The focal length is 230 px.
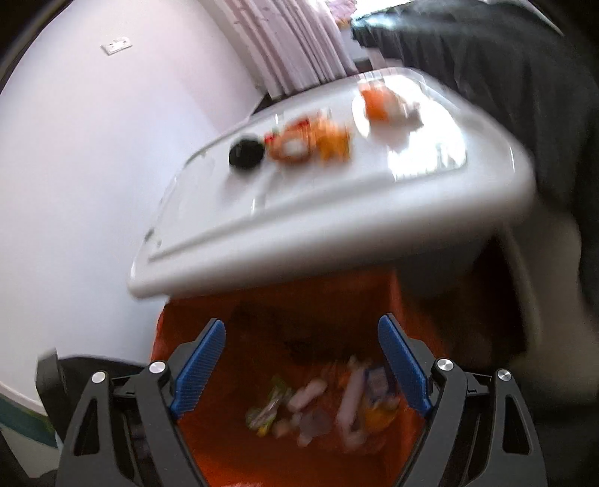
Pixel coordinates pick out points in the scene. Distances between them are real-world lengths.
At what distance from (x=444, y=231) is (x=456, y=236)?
0.048 ft

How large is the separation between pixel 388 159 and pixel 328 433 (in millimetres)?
485

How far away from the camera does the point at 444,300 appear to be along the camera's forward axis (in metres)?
0.397

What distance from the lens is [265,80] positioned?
1561 millimetres

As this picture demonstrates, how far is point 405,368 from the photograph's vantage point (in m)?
0.079

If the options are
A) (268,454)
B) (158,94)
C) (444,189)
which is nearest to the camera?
(444,189)

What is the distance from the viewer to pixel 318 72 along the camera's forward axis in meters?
1.479

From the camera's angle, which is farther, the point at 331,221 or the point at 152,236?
the point at 152,236

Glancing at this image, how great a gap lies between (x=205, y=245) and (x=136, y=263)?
0.719 feet

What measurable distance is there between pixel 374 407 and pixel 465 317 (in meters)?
0.249

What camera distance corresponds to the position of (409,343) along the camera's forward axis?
0.277 ft

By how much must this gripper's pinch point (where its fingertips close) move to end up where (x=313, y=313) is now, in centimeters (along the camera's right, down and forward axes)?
(1.5, 3.2, 16.1)

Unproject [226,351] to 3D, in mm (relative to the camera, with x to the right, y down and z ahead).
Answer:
(-144, 174, 402)

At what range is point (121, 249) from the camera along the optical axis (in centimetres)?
54.4

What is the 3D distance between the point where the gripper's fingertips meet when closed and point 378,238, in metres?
0.098

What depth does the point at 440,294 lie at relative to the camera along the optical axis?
0.388 m

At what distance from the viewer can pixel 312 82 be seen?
157.0 centimetres

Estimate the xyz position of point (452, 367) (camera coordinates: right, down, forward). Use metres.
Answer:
(0.056, 0.040, 0.066)

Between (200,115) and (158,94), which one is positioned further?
(200,115)

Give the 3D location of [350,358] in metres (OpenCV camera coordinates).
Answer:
(0.100, 0.199, 0.430)

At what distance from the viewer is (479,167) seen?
165mm

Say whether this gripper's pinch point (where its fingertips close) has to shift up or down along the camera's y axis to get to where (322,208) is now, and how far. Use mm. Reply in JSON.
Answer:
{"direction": "up", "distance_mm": 88}

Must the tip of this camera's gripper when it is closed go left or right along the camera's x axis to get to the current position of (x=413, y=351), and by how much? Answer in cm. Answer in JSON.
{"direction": "right", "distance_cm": 4.4}

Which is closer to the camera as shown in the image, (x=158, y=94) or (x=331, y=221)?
(x=331, y=221)

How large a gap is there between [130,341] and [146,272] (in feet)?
1.263

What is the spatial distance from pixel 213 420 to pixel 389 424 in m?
0.327

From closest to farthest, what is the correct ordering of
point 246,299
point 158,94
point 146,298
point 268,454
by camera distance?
point 246,299, point 146,298, point 268,454, point 158,94
